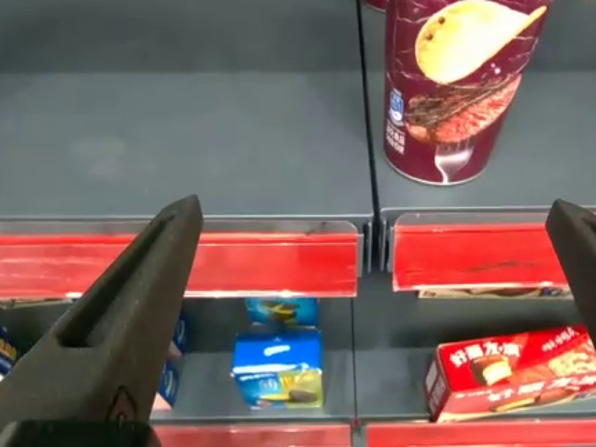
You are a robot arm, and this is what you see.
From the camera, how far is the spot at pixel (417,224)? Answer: About 23.1 cm.
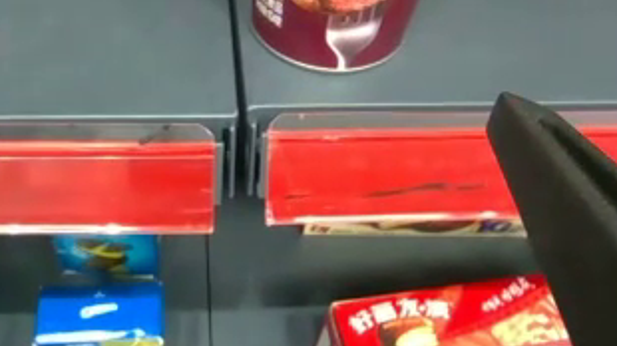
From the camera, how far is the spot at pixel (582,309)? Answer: About 10.5 cm.
